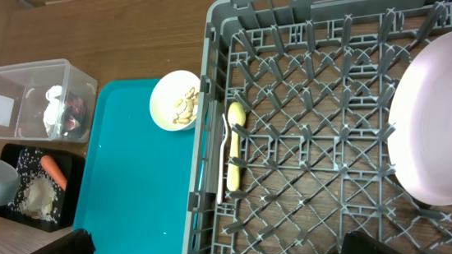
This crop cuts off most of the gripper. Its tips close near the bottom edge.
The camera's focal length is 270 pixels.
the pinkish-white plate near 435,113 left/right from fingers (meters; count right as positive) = +0.253
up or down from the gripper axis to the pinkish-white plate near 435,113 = down
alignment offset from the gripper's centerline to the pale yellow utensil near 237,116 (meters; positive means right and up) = +0.032, -0.074
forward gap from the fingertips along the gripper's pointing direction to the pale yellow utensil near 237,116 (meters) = 0.375
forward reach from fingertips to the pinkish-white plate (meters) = 0.225
